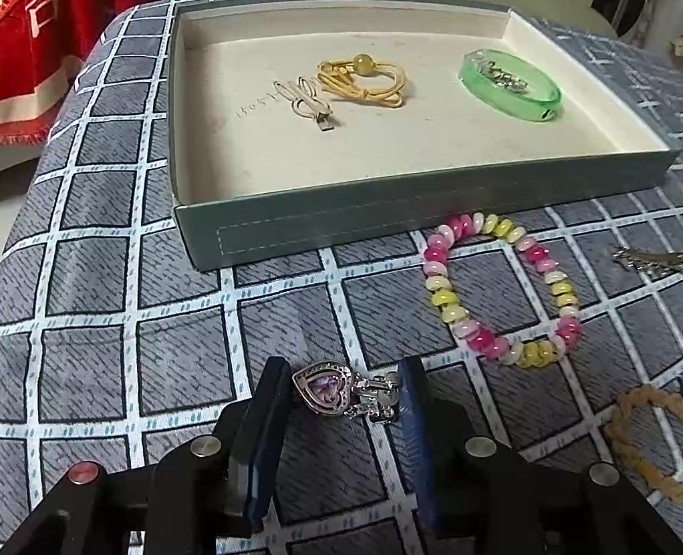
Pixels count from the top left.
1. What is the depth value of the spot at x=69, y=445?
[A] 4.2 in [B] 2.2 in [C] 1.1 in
A
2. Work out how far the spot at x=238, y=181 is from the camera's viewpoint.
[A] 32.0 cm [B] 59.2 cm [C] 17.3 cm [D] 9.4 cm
C
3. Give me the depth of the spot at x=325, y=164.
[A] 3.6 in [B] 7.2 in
B
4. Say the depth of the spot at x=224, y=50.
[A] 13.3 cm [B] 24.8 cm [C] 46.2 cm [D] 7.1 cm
B
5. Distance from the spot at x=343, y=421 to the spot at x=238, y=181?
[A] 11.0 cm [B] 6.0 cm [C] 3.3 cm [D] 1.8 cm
A
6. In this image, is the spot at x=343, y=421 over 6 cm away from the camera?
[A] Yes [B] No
A
